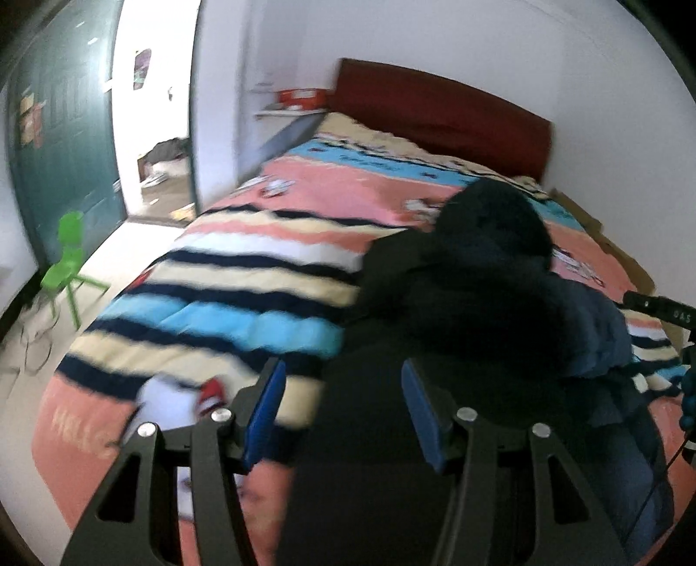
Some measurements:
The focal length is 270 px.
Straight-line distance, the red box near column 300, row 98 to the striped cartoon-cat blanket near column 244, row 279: 1338 mm.
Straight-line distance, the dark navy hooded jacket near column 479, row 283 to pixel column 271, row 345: 232 mm.
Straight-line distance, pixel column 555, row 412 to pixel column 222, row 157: 1412 mm.
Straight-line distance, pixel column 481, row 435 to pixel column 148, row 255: 1584 mm.
